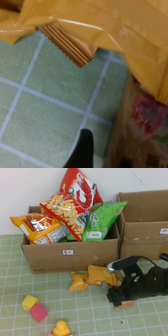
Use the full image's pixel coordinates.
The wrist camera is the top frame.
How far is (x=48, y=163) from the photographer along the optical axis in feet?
0.467

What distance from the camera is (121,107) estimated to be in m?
0.143

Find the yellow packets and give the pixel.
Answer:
[101,21]

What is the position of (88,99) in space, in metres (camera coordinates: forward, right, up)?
(0.151, 0.003, -0.011)

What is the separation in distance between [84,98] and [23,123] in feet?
0.153

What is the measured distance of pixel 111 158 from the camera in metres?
0.135

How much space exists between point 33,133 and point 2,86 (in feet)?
0.138

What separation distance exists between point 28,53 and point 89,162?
10.4 centimetres

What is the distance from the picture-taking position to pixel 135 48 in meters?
0.120

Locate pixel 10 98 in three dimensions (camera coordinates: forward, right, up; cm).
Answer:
(15.3, -5.3, -1.0)

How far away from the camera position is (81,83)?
154mm

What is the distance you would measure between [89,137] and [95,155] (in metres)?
0.044

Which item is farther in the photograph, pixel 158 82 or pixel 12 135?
pixel 12 135

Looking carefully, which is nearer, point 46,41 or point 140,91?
point 140,91

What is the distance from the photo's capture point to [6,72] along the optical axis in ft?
0.517

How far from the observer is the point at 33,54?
16.0 centimetres

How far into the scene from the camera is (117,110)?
0.484 ft
